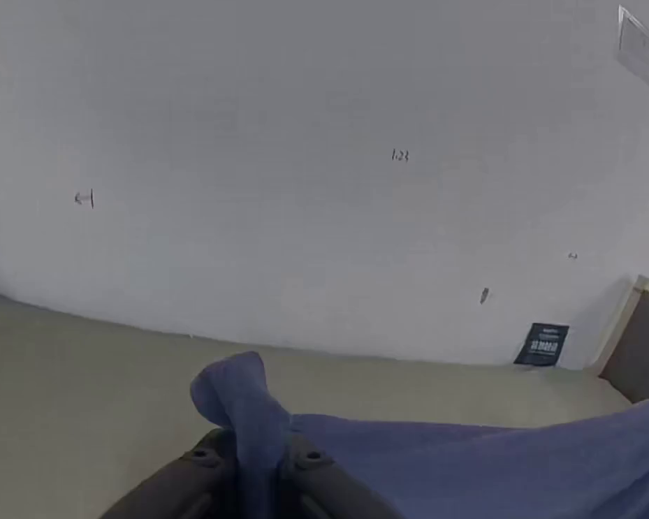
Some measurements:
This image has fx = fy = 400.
How far back from point <130, 20> is point <68, 258> along the optical axis?
Answer: 147 mm.
What depth would a depth sensor at the camera report for point <535, 204>?
Answer: 919 mm.
Which of these two is further from the camera: point <509, 197>, point <48, 316>?
Answer: Point <509, 197>.
What depth does the camera see point <453, 412> at?
Answer: 796 mm.
